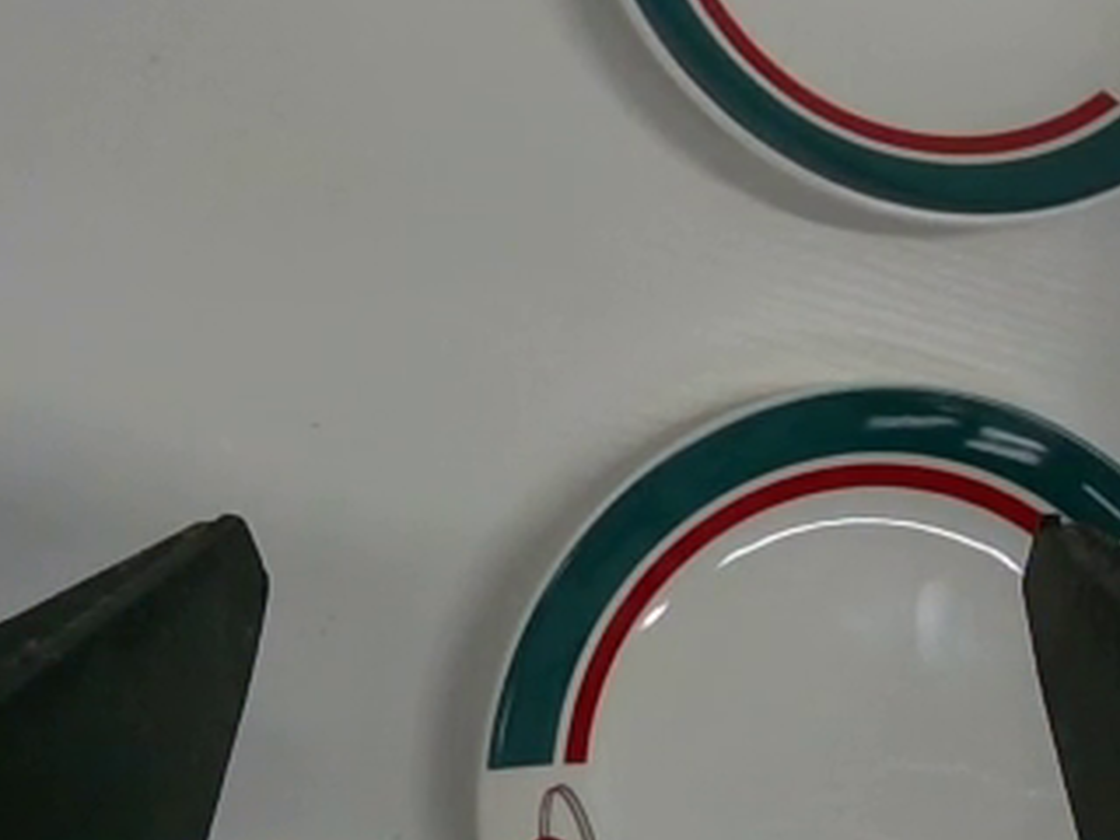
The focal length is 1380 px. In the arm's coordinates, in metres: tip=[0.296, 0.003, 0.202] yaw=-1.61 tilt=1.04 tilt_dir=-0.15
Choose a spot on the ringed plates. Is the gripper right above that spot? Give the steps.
Ringed plates: pixel (824, 792)
Going straight down, the gripper lands at: (530, 582)
Gap right in the image ~ 0.074 m
Gap up in the image ~ -0.052 m
Image right, in the arm's axes = (cos(yaw), sin(yaw)) = (cos(-1.61), sin(-1.61)) = (-0.039, -0.999)
Image up, in the arm's axes = (-sin(yaw), cos(yaw)) = (0.999, -0.039)
Move = gap right * image right + gap up * image up = 0.074 * (-0.039, -0.999) + (-0.052) * (0.999, -0.039) = (-0.055, -0.072) m
Goal = tip + move = (0.296, 0.003) + (-0.055, -0.072) = (0.241, -0.069) m
Distance to move = sqrt((-0.055)**2 + (-0.072)**2) = 0.091 m
Lined up (within 0.02 m)? 0.091 >= 0.02, so no
